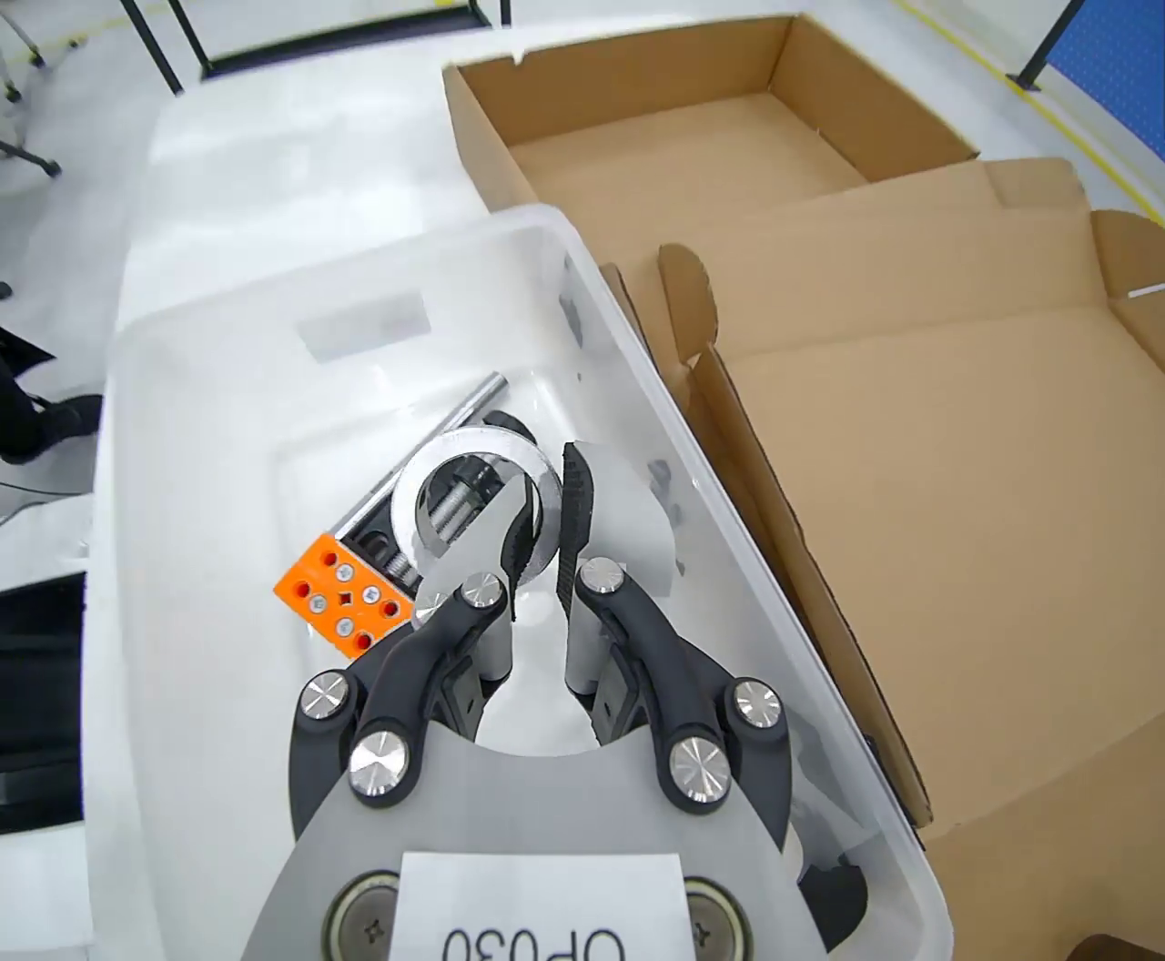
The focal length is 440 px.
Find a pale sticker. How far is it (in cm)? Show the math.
Pixel: (363, 322)
Edge pixels: (304, 344), (424, 309)
Size in pixels = √((424 − 304)² + (344 − 309)²) = 125 px
Real size ≈ 5.9 cm
Distance = focal length × real size / size in pixels = 440 × 5.9 / 125 = 20.8 cm
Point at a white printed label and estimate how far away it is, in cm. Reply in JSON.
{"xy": [537, 902], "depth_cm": 4.7}
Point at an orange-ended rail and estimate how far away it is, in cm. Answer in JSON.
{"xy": [340, 597], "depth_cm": 18.1}
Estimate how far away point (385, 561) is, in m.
0.21
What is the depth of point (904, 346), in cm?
22.7
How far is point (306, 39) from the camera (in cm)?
100.6
